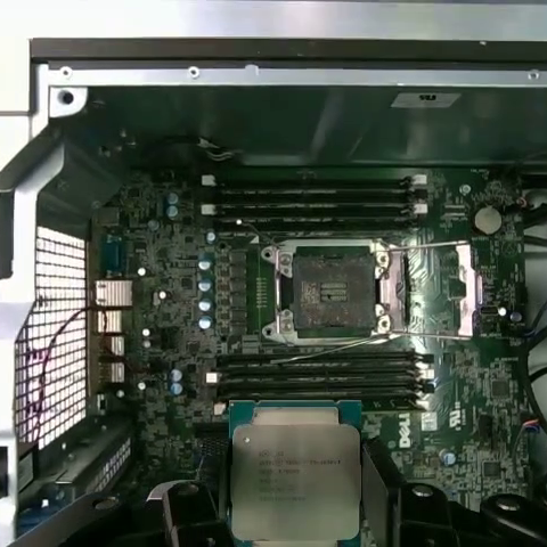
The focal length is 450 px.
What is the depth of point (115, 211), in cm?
29.8
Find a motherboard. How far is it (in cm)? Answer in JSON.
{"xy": [329, 284], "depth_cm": 32.4}
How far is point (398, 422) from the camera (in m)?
0.325
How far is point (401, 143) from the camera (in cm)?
28.4
